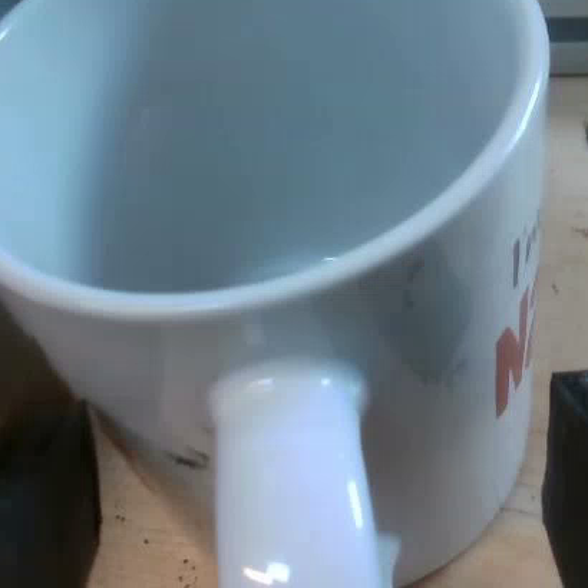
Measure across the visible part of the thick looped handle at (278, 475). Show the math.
True span ≈ 1.7 cm
Opposite edges: (215, 478), (365, 473)
Apparent span = √((365 - 215)² + (478 - 473)²) = 150 px
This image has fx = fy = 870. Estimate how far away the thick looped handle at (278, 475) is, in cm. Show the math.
Distance from the camera = focal length × true span / apparent span = 870 × 1.7 / 150 = 9.9 cm
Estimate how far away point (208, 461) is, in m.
0.117
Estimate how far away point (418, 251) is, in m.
0.097
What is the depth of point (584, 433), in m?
0.097
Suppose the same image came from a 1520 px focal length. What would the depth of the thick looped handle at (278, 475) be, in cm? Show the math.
Distance from the camera = focal length × true span / apparent span = 1520 × 1.7 / 150 = 17.2 cm
